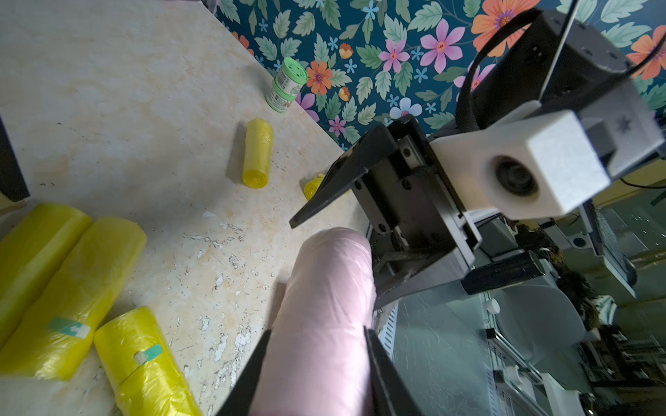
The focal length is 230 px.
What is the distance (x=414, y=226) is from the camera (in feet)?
0.530

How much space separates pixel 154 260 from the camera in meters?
0.301

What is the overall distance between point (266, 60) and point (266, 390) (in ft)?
2.819

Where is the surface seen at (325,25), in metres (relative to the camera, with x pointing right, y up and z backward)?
(0.009, 0.473, -0.635)

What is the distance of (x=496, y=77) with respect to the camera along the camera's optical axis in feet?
0.481

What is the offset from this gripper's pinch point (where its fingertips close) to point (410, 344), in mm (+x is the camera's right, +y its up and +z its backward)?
(195, -226, -412)

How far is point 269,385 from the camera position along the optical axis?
0.063 metres

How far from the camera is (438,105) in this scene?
64.8cm

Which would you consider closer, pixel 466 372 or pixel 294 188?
pixel 294 188

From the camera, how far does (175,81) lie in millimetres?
462

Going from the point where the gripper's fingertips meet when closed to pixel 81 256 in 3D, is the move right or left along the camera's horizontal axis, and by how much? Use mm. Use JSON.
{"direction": "left", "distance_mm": 233}

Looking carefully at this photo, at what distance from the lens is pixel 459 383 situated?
54.0cm

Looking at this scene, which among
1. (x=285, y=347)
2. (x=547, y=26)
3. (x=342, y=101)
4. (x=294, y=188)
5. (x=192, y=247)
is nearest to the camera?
(x=285, y=347)

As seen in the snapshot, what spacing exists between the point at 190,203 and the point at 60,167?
0.484 ft

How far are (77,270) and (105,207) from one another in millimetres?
109

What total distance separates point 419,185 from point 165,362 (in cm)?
27.5

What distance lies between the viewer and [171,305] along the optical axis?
0.946ft

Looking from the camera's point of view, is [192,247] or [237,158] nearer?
[192,247]

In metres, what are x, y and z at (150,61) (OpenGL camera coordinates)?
(-0.331, 0.268, -0.448)

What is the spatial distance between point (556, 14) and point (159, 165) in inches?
17.99

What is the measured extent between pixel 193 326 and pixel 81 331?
0.107m

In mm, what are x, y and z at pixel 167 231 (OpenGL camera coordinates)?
(-217, -28, -326)

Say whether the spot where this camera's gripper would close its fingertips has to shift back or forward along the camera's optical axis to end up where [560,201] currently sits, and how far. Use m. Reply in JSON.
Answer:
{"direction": "back", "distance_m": 0.018}

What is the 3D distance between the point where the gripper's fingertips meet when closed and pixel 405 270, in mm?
88

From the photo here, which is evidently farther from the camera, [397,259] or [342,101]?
[342,101]

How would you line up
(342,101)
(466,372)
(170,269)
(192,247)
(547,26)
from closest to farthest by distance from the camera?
1. (547,26)
2. (170,269)
3. (192,247)
4. (466,372)
5. (342,101)

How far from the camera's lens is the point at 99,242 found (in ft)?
0.773
